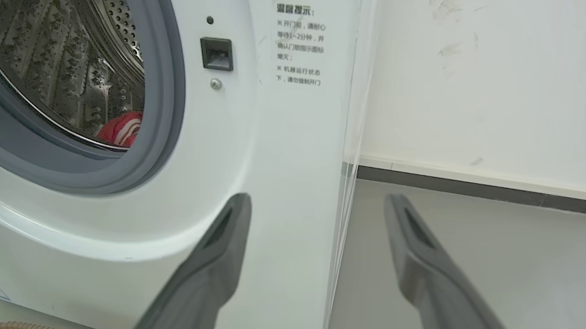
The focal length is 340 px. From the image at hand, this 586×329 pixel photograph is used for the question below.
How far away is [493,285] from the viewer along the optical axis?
2.089 feet

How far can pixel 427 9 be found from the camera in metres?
0.698

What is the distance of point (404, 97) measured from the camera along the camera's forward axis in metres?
0.797

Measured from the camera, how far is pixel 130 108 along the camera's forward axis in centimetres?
66.5

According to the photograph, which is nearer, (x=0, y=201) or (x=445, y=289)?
(x=445, y=289)

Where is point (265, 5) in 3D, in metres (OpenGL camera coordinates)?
(-0.016, 0.092, -0.200)

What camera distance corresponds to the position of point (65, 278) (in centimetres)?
45.2

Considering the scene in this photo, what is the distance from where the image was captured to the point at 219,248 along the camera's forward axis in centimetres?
8.6

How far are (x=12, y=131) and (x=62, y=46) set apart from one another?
0.298 m

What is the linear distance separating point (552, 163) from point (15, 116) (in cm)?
103.0

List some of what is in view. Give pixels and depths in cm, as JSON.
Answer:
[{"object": "dark skirting", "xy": [492, 189], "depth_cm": 83.9}, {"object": "red garment", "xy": [120, 130], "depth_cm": 51.9}]

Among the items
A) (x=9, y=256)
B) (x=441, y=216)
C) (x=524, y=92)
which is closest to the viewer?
(x=9, y=256)

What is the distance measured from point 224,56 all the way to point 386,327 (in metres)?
0.527

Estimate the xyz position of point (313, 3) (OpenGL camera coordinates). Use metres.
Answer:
(0.012, 0.091, -0.193)

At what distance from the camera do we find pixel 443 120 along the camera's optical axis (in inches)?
31.31

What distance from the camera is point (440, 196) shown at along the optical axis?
2.889ft

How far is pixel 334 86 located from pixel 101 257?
13.77 inches

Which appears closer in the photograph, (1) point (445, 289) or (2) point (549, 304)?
(1) point (445, 289)
